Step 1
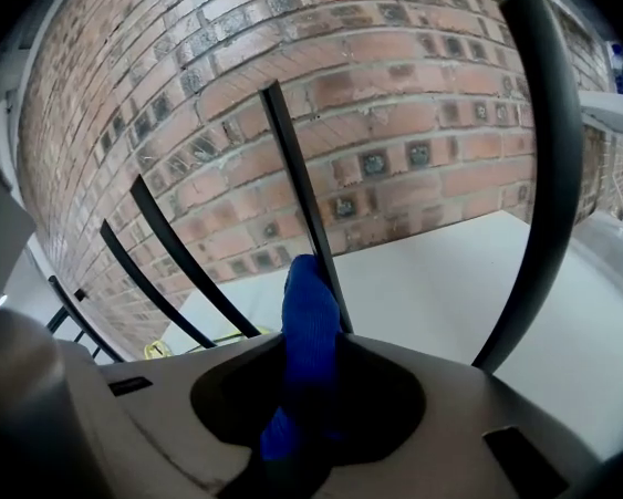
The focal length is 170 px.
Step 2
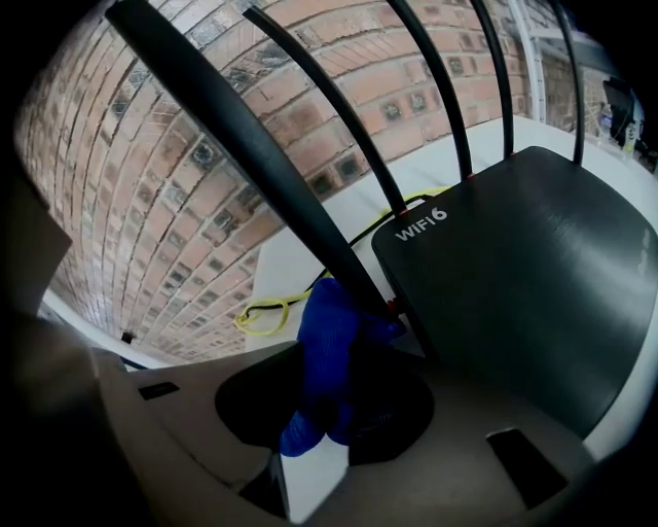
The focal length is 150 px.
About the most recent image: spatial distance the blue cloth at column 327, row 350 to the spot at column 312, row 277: 12.2 cm
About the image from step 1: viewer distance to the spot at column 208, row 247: 34.2 cm
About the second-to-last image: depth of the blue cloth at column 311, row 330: 8.8 cm
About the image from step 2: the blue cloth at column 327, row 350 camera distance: 8.3 cm
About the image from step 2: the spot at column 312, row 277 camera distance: 19.9 cm
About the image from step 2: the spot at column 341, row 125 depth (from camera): 22.4 cm
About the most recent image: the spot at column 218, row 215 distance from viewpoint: 28.8 cm
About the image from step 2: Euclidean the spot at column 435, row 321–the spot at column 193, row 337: 105.0 cm
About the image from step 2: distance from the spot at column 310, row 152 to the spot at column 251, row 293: 44.3 cm
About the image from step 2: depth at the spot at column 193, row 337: 63.7 cm
